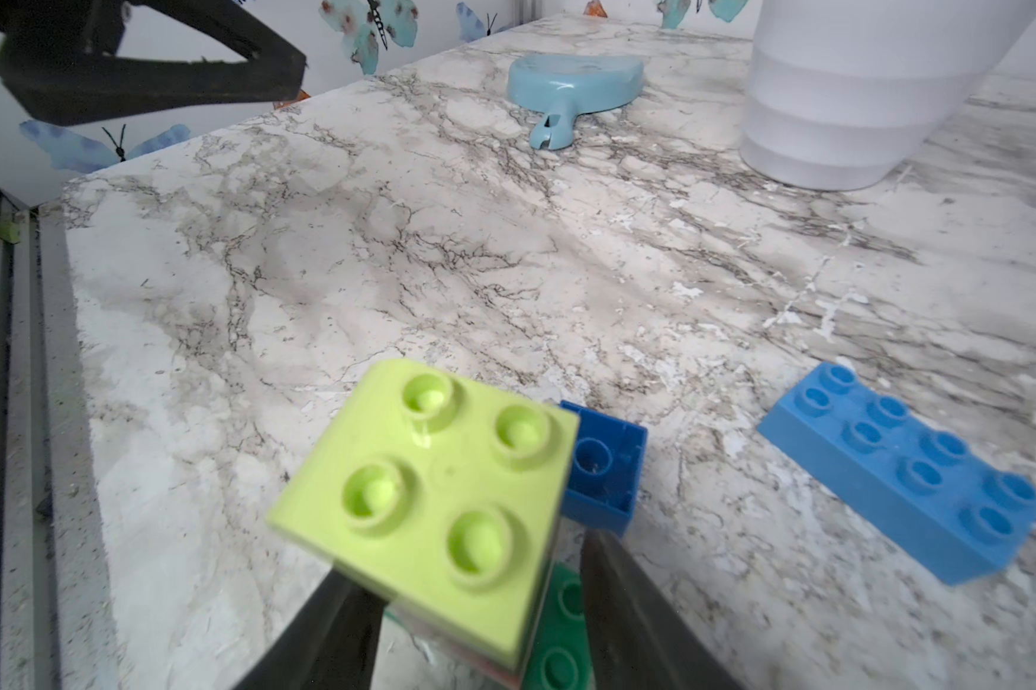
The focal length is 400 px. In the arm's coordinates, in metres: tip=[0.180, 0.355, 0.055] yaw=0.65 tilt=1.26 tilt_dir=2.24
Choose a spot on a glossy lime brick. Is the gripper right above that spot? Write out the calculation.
Glossy lime brick: at (420, 496)
Spot straight below the gripper: (475, 559)
Offset right in the picture ≈ -0.004 m
Offset up in the picture ≈ -0.007 m (measured parallel to the ground, though from here the point appears above the landing spot)
Picture right, in the arm's axes = (cos(yaw), sin(yaw)) = (cos(0.65), sin(0.65)) = (0.796, 0.605)
Picture up, in the arm's axes = (-sin(yaw), cos(yaw)) = (-0.605, 0.796)
Move = offset right × picture right + offset up × picture up = -0.004 × (0.796, 0.605) + (-0.007) × (-0.605, 0.796) = (0.001, -0.008) m
Goal = tip + move = (0.180, 0.355) + (0.001, -0.008) = (0.181, 0.347) m
Length of the move = √(0.001² + (-0.008)²) = 0.008 m
Lined up (within 0.02 m)? 0.008 < 0.02, so yes
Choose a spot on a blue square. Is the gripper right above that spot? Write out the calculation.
Blue square: at (598, 501)
Spot straight below the gripper: (475, 559)
Offset right in the picture ≈ 0.039 m
Offset up in the picture ≈ 0.025 m
Picture right, in the arm's axes = (cos(yaw), sin(yaw)) = (cos(0.65), sin(0.65)) = (0.796, 0.605)
Picture up, in the arm's axes = (-sin(yaw), cos(yaw)) = (-0.605, 0.796)
Move = offset right × picture right + offset up × picture up = 0.039 × (0.796, 0.605) + 0.025 × (-0.605, 0.796) = (0.016, 0.043) m
Goal = tip + move = (0.180, 0.355) + (0.016, 0.043) = (0.196, 0.398) m
Length of the move = √(0.016² + 0.043²) = 0.046 m
Lined up (within 0.02 m)? 0.046 ≥ 0.02, so no
